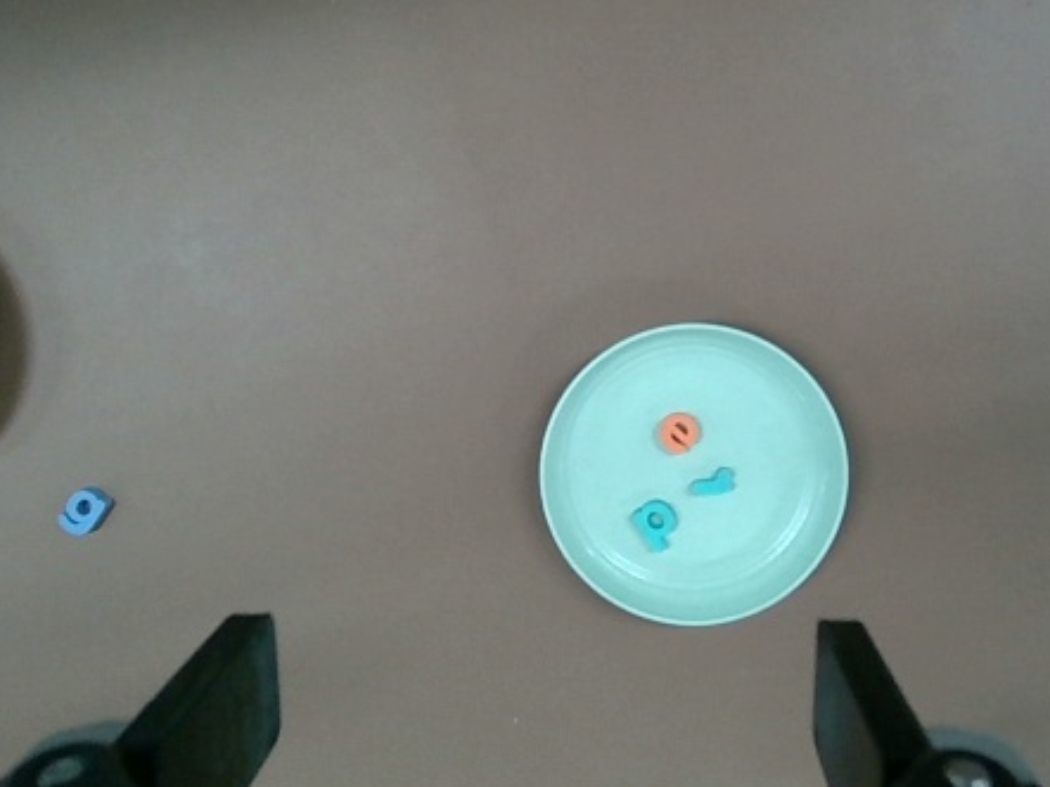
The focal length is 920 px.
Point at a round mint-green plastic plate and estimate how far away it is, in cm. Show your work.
Position in the image: (733, 551)
Edges: (541, 475), (847, 475)
Size in pixels = 847 − 541 = 306 px
Real size ≈ 19.8 cm
Distance = focal length × real size ÷ size in pixels = 920 × 19.8 ÷ 306 = 59.5 cm
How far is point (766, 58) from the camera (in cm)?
59.4
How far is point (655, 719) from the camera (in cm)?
62.6
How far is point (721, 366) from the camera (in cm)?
60.1
